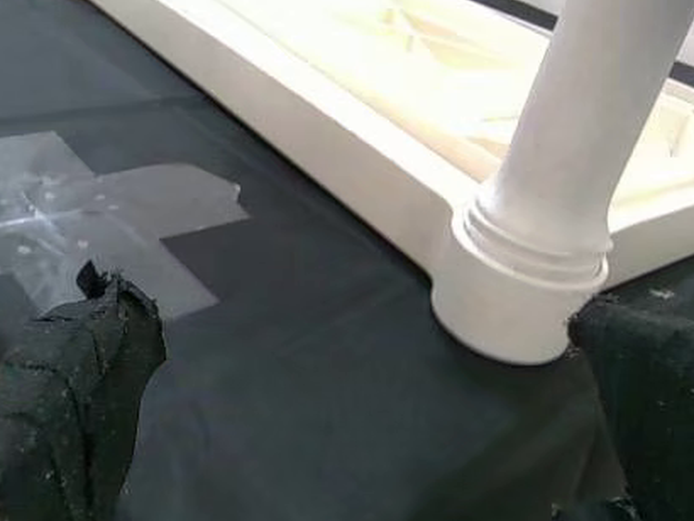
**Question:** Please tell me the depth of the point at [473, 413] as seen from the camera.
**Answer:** 0.21m

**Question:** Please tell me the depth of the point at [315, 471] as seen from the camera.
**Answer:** 0.18m

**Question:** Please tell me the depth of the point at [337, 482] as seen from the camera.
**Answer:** 0.18m

